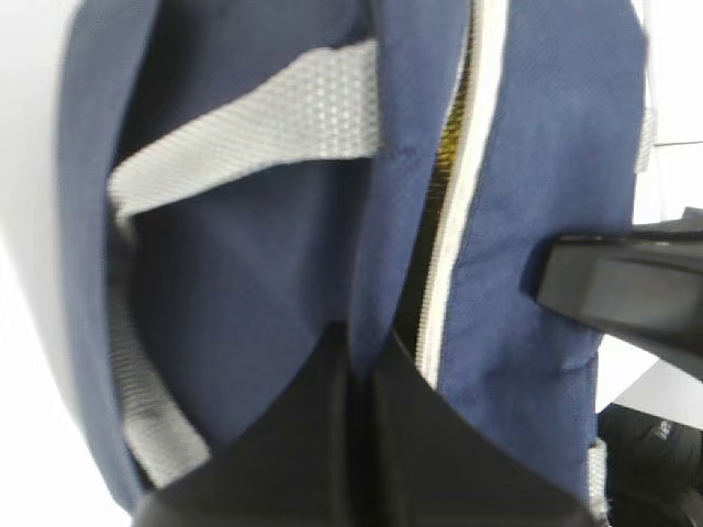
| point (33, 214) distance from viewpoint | 27.2 centimetres |
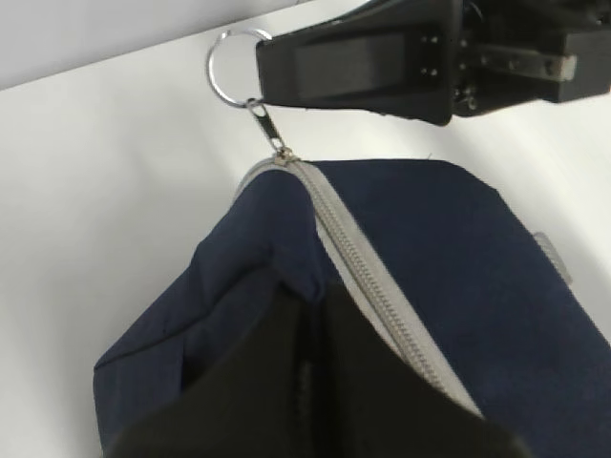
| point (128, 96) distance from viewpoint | 34.9 centimetres |
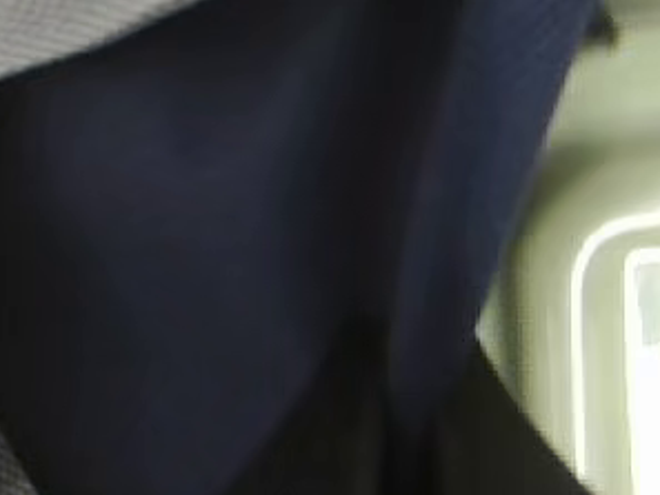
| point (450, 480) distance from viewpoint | 8.7 centimetres |
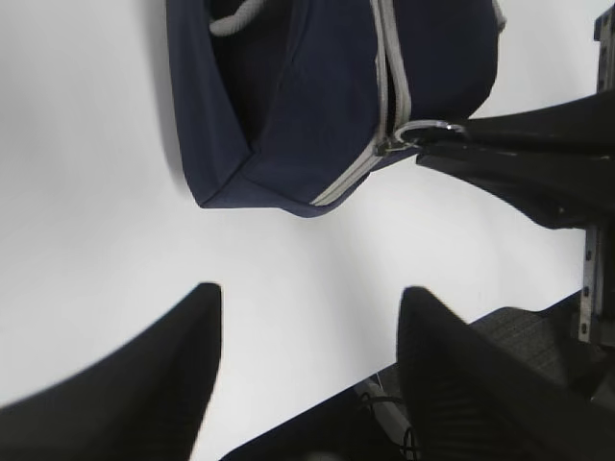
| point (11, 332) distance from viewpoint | 34.5 centimetres |
